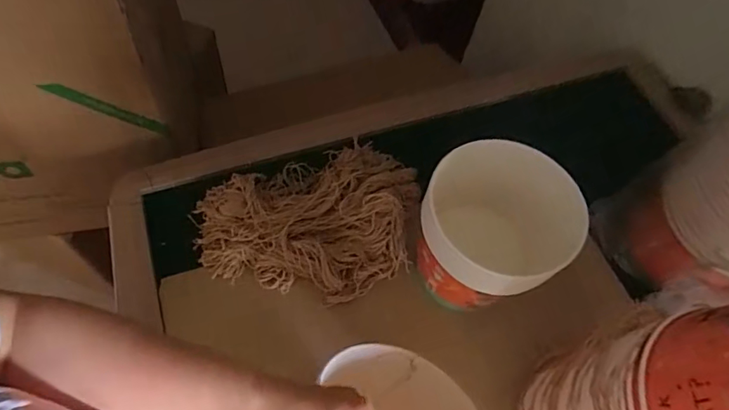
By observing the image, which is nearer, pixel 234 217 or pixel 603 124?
pixel 234 217

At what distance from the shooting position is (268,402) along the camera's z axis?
1.156ft

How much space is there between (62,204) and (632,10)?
142.0 centimetres

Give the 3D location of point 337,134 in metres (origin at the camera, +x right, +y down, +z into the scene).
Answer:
(-0.043, -0.110, 0.761)

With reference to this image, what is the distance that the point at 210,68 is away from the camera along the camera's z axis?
1.107 metres

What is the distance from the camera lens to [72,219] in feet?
3.032

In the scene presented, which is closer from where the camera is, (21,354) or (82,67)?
(21,354)

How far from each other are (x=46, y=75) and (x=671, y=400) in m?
0.747

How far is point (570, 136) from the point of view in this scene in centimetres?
101.0

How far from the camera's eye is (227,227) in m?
0.647

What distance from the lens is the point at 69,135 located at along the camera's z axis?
2.280 ft

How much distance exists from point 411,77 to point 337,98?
18.8cm

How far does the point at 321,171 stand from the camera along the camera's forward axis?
71.8cm

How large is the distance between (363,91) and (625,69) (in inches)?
21.24

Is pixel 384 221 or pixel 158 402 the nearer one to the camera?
pixel 158 402

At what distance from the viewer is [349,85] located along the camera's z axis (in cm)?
116.9

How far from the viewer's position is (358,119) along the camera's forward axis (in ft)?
2.512

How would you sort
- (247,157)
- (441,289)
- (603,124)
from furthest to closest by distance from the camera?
(603,124), (247,157), (441,289)

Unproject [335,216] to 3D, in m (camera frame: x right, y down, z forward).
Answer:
(-0.040, 0.016, 0.659)

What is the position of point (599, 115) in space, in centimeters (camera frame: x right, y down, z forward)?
(44.4, -17.1, 95.9)

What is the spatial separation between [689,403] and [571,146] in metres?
0.756

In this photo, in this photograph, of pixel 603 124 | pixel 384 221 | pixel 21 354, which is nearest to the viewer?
pixel 21 354

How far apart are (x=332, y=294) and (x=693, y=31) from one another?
3.972 ft
